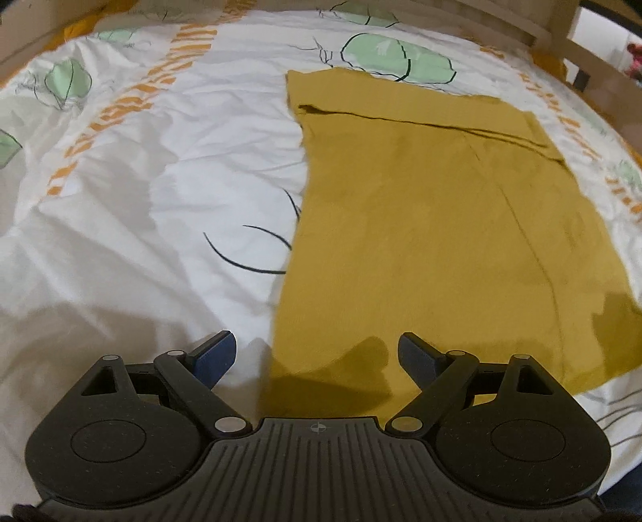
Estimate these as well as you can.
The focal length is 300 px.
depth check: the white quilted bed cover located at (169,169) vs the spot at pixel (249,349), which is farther white quilted bed cover located at (169,169)
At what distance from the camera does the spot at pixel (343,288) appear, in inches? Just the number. 6.8
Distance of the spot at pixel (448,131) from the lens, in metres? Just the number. 0.310
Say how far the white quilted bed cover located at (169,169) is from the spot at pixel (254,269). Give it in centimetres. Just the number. 13.0
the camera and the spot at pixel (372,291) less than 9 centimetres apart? no
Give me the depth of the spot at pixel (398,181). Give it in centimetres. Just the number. 23.5
